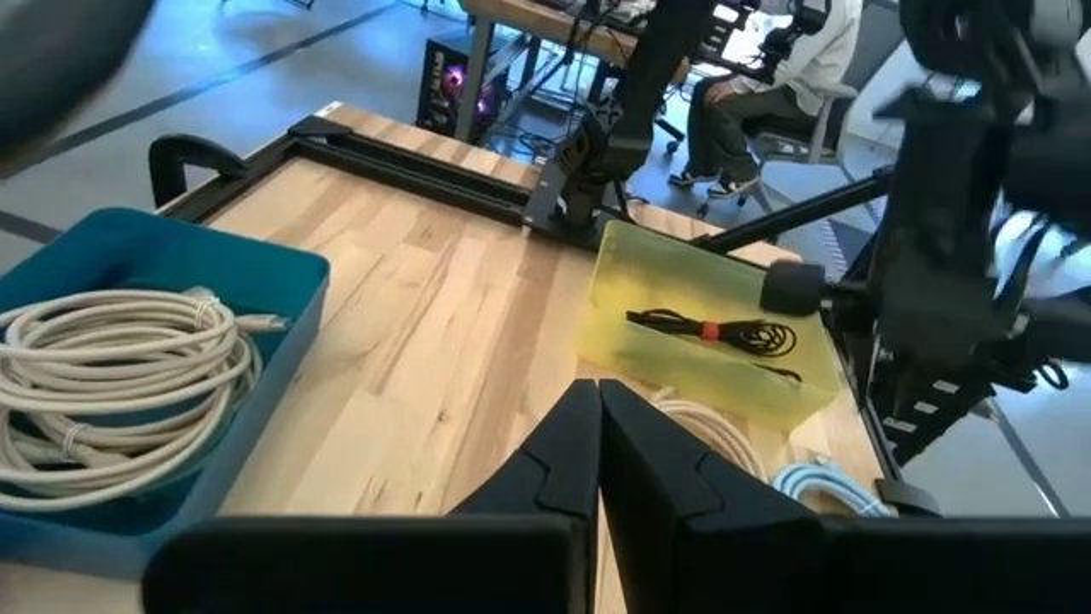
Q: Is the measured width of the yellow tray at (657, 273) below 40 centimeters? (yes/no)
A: yes
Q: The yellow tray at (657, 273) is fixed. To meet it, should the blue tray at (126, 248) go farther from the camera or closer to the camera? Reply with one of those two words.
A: farther
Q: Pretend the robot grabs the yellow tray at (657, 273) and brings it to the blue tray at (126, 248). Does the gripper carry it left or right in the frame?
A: left
